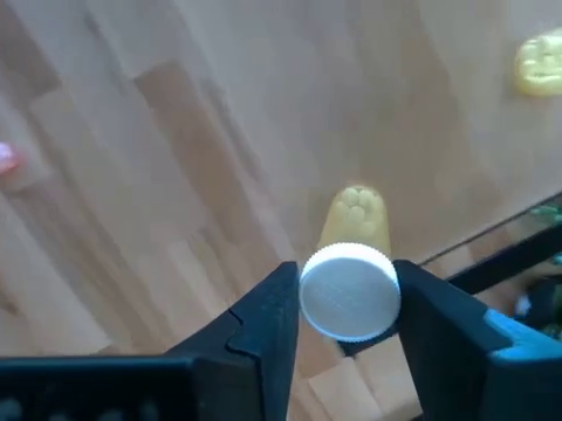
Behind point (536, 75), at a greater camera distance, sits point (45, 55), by 145 millimetres.
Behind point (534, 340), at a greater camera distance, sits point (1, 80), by 224 millimetres.
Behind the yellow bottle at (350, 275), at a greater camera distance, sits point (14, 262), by 225 millimetres.
